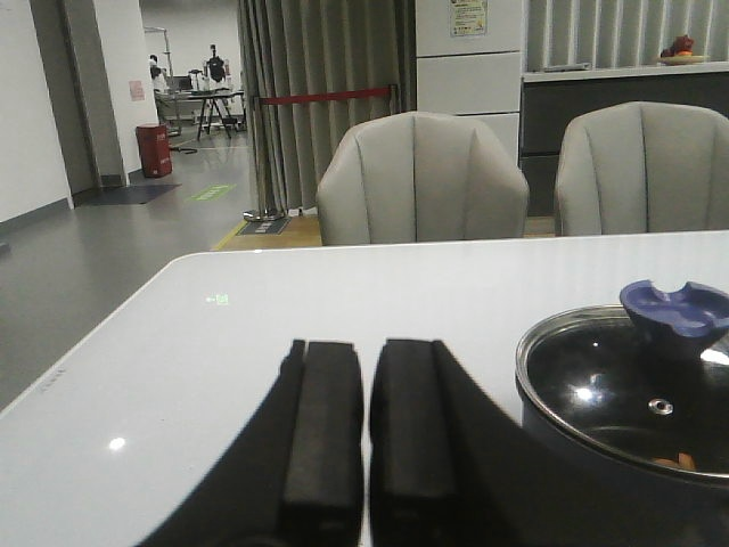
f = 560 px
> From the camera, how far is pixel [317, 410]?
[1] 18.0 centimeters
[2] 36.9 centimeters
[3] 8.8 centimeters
3
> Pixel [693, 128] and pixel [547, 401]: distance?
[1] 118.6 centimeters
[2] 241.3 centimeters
1
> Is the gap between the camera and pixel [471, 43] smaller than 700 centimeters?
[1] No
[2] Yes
2
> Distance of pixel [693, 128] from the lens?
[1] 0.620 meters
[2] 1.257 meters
2
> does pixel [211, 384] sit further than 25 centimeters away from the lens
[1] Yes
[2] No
1
